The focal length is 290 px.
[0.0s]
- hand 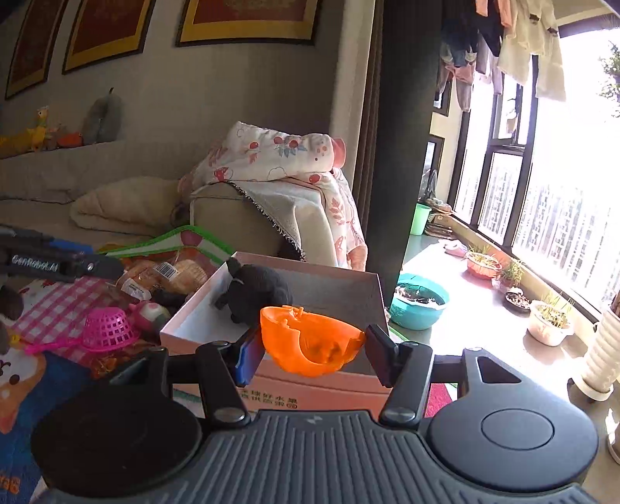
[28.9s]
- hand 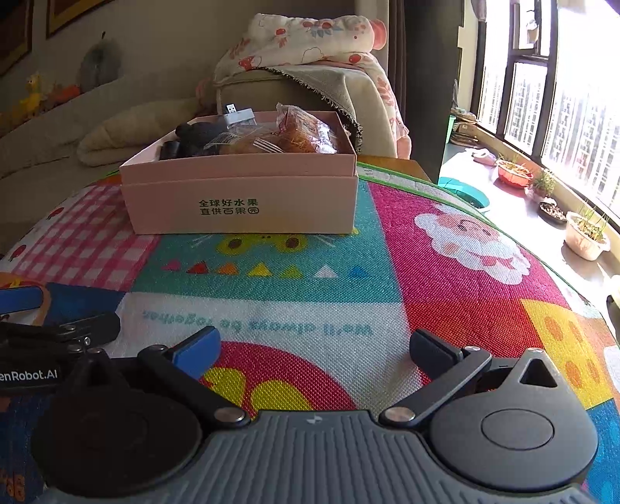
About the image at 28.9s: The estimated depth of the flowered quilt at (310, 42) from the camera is sixteen inches.
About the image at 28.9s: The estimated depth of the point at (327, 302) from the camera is seven inches.
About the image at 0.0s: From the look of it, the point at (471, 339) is fifty-one inches from the camera.
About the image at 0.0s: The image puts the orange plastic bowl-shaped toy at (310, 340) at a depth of five inches.
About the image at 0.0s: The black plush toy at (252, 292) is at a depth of twelve inches.
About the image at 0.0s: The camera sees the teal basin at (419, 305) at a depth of forty-nine inches.
